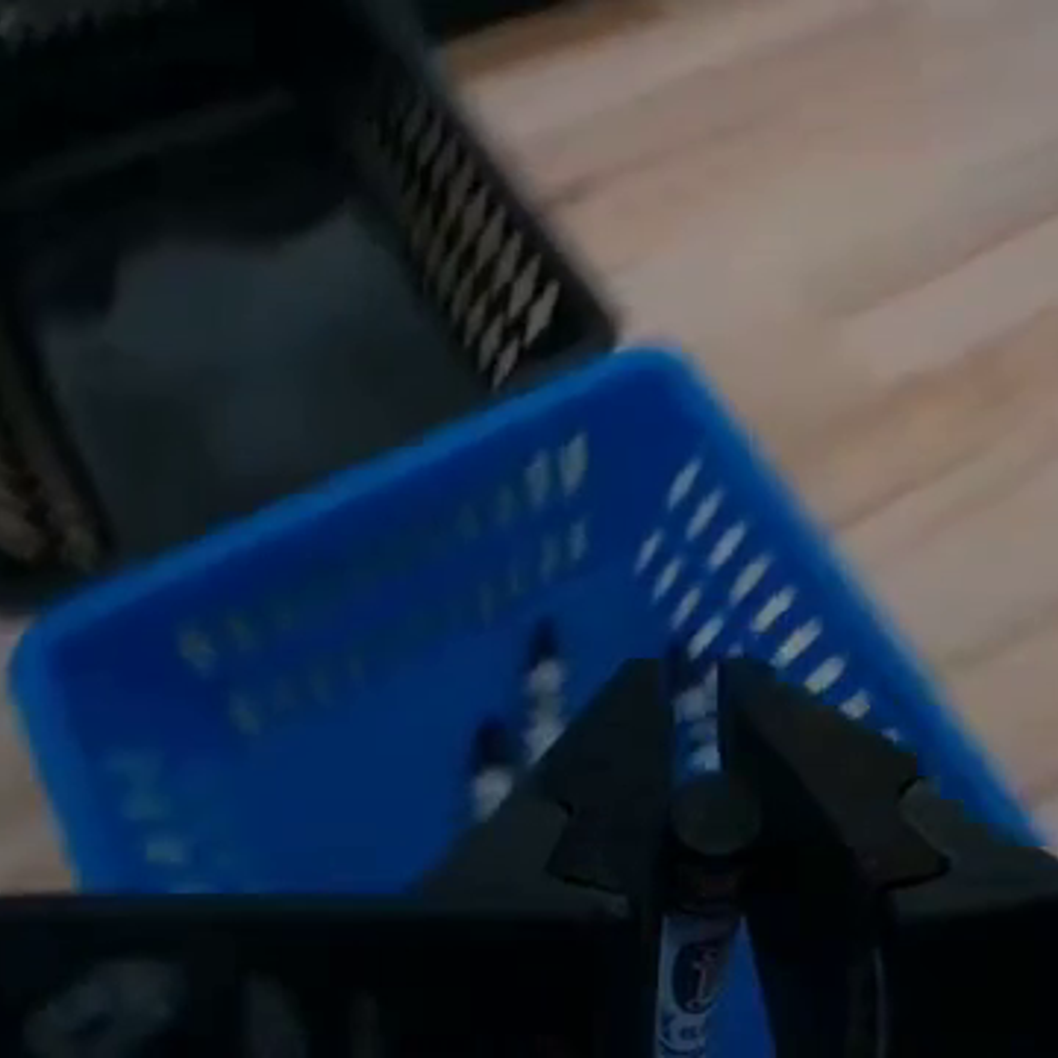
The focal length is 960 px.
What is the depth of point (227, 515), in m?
0.203
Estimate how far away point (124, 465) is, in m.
0.206
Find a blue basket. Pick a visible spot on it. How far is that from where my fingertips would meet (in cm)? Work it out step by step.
Where the fingertips would meet: at (705, 704), depth ≈ 11.0 cm
Blue basket: at (263, 686), depth ≈ 17.2 cm
Ahead = object depth − fingertip depth = 17.2 − 11.0 = 6.2 cm
Right of the fingertips ≈ -7.4 cm
Down from the fingertips ≈ 0.8 cm
Distance = √(ahead² + right² + down²) = √(6.2² + (-7.4)² + 0.8²) = 9.7 cm
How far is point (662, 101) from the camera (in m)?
0.271
